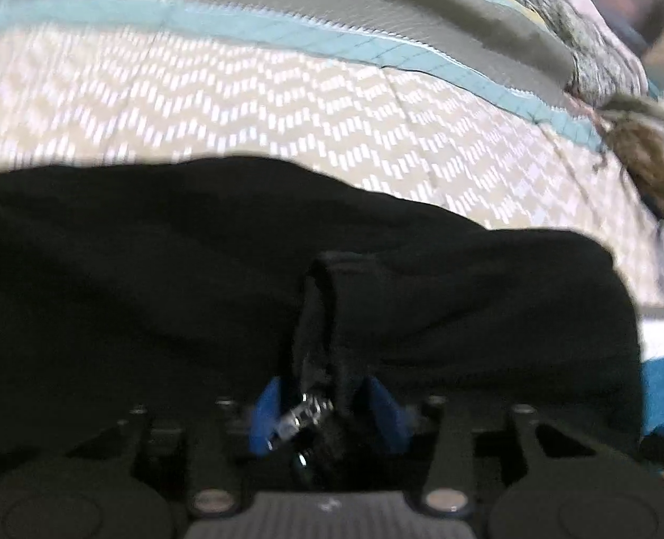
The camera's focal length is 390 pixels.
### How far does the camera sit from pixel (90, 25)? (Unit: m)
0.253m

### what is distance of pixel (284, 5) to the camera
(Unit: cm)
37.6cm

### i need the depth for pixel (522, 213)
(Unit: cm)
29.5cm

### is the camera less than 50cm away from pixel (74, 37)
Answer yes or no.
yes

